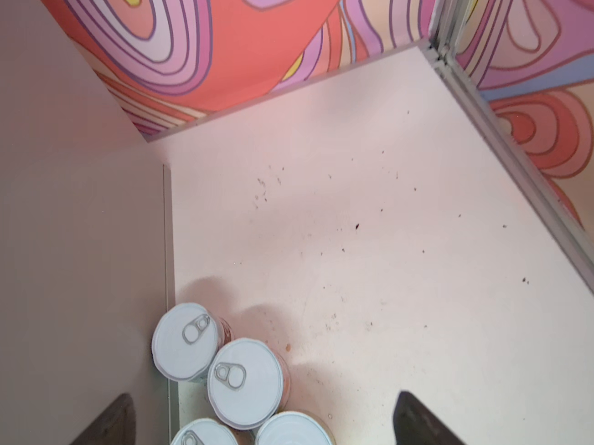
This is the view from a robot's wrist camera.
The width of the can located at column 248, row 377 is 7.8 cm.
